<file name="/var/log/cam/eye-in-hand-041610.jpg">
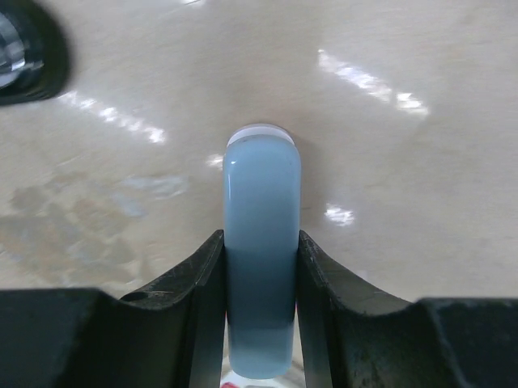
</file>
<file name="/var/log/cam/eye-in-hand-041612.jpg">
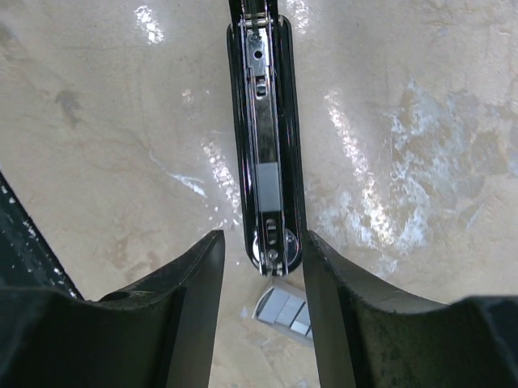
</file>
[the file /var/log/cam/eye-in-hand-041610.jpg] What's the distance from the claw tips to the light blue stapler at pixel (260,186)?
44 millimetres
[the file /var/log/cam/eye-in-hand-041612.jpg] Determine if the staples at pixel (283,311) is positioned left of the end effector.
nope
